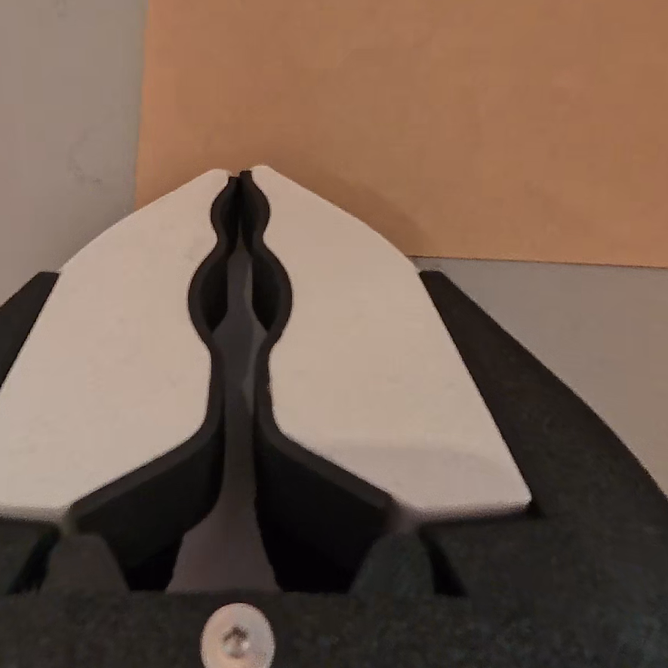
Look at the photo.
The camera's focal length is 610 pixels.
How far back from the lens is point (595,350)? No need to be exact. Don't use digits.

fifteen centimetres

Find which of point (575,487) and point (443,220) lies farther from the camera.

point (443,220)

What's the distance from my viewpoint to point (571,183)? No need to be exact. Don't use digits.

fourteen centimetres

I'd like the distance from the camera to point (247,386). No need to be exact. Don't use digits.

fifteen centimetres

